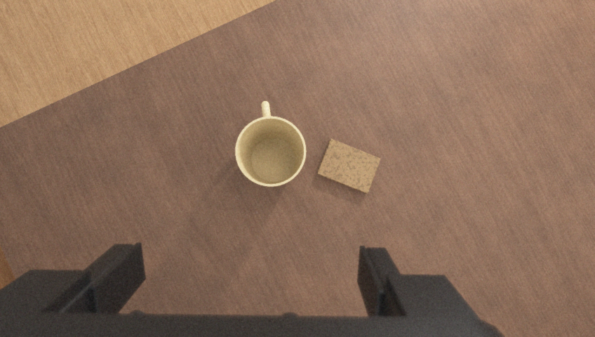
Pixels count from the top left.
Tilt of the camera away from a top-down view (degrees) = 5
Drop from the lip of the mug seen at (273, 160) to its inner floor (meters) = 0.099
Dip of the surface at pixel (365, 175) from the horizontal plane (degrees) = 0
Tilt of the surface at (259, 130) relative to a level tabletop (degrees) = 87
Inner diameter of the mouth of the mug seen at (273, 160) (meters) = 0.077
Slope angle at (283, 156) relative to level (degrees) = 0
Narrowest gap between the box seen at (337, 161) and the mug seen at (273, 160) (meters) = 0.033
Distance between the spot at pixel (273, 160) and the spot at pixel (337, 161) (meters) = 0.095
